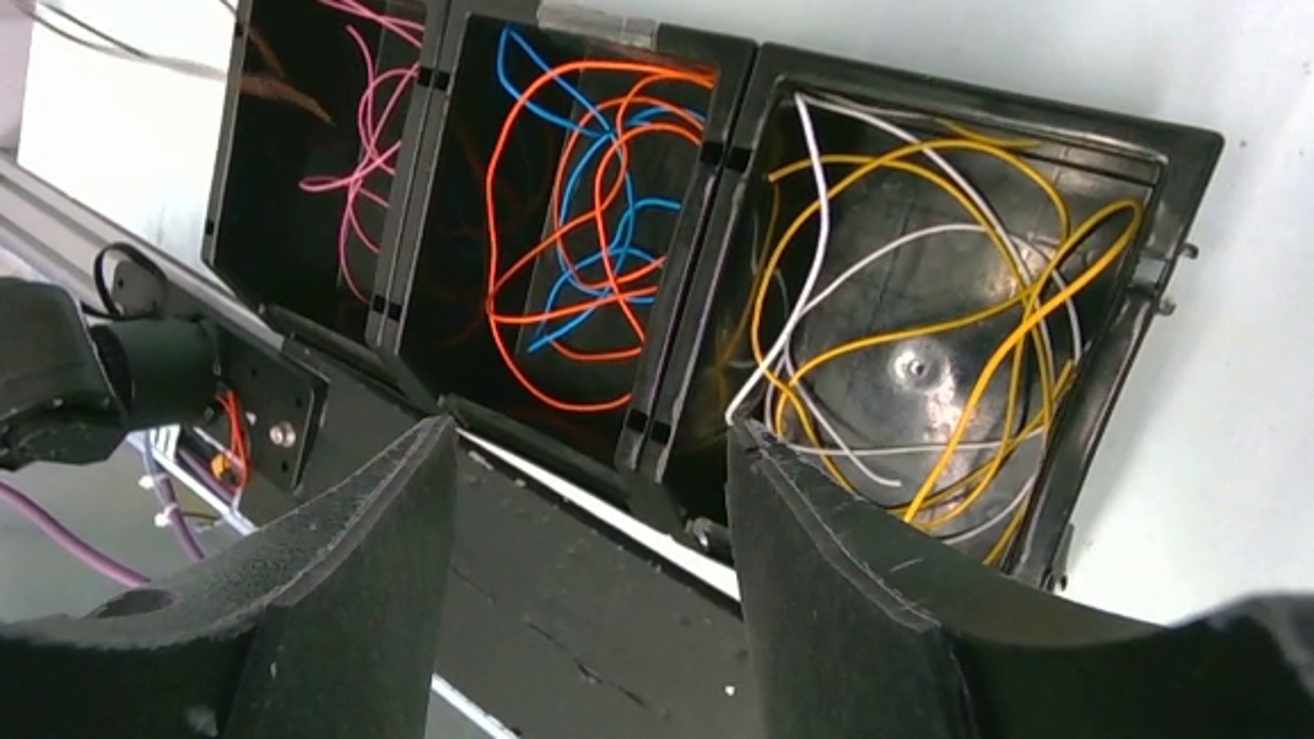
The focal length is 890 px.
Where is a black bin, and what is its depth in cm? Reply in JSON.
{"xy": [912, 264], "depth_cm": 31.6}
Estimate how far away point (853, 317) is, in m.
0.328
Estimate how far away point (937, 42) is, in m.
0.306
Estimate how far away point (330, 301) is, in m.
0.457
